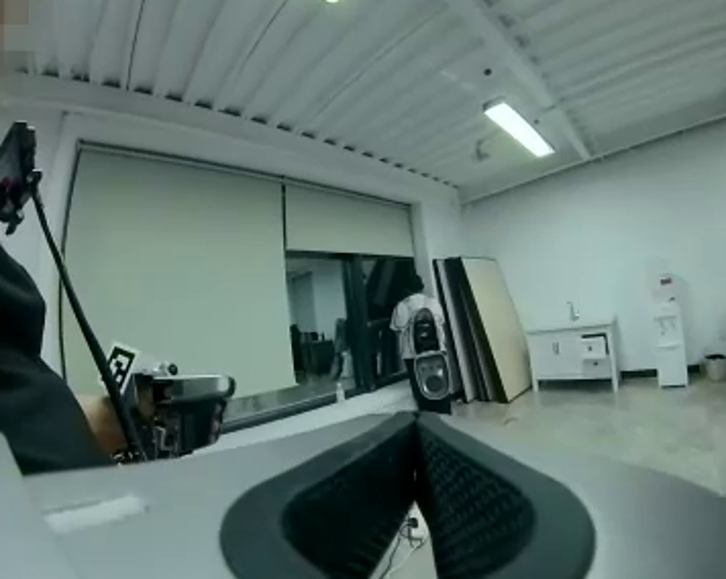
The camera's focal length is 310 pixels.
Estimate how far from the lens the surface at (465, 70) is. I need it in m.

1.94 m

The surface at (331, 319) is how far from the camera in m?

3.47 m

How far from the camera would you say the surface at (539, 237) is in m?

3.73 m

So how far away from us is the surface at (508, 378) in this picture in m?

3.39 m

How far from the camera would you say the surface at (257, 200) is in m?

2.84 m

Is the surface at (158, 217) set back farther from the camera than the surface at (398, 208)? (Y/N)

N

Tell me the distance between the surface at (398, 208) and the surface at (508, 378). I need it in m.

2.59 m

